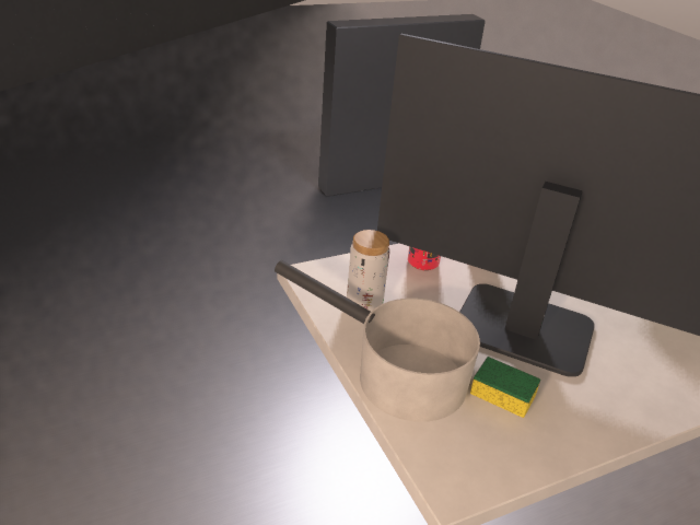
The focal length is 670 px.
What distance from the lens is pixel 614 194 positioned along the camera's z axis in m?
0.965

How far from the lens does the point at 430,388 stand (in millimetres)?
921

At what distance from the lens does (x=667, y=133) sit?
0.895 m

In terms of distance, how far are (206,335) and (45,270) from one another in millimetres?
661

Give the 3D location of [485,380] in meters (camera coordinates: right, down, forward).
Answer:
(0.199, 0.173, 0.987)

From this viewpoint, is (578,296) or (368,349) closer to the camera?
(368,349)

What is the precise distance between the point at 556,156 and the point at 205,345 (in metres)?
1.360

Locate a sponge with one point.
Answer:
[504,386]

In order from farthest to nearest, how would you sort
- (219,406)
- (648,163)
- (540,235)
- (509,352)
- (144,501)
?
1. (219,406)
2. (144,501)
3. (509,352)
4. (540,235)
5. (648,163)

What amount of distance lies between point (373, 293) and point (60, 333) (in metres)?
1.306

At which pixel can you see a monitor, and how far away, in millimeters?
(546, 193), 980 millimeters

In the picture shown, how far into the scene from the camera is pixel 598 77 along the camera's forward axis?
2.941 feet

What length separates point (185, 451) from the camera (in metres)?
1.708

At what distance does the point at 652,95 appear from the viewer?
88.0cm

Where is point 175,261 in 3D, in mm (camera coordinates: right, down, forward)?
(-622, -2, 2386)

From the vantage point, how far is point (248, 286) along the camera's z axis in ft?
7.549

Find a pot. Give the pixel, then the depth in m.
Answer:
(407, 347), 1.085 m

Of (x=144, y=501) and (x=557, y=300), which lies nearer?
(x=557, y=300)

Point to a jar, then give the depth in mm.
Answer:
[368,268], 1093 mm

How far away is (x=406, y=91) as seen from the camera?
102.5 centimetres

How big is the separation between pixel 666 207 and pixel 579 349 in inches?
11.07
